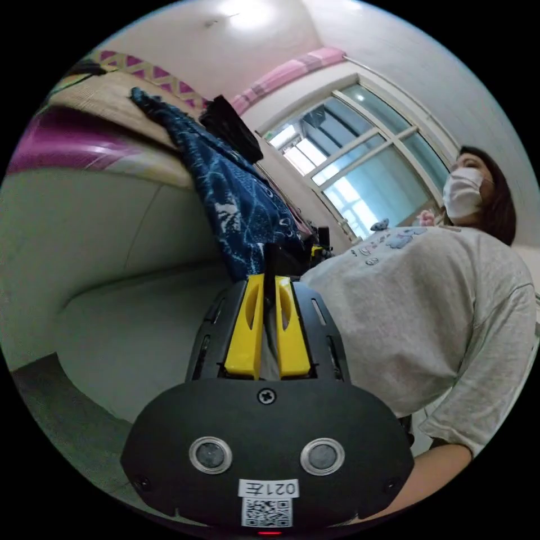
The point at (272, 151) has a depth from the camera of 160.3 centimeters.
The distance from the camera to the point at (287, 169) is 162.0 centimeters.
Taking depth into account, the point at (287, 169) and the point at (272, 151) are 32.4 centimeters apart.
